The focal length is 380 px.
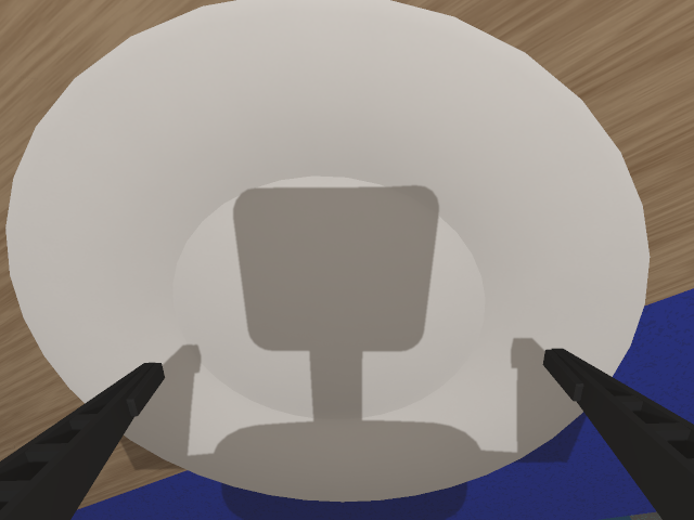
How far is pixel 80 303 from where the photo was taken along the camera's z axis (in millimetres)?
116

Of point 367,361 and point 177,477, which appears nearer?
point 367,361

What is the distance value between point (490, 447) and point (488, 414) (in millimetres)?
16

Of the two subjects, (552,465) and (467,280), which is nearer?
(467,280)

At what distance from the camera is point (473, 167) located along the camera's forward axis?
93mm

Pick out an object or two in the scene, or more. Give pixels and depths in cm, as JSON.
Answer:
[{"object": "plate", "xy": [328, 245], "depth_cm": 11.3}]

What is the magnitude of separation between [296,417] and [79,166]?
118 millimetres

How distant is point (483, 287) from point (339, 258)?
0.046m

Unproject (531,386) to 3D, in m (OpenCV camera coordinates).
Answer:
(0.064, 0.044, 0.131)

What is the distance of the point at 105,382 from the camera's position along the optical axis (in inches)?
5.26

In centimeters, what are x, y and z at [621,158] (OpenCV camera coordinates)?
(6.2, -2.3, 8.5)

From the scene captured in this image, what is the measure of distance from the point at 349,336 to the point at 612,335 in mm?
81

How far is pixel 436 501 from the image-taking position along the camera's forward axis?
0.660 feet

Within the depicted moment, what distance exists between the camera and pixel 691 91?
0.303 feet

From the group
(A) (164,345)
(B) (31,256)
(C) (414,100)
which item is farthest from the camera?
(A) (164,345)

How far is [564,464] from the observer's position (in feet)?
0.591

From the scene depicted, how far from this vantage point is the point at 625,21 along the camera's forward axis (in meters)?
0.085

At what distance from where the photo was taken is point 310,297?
124 mm
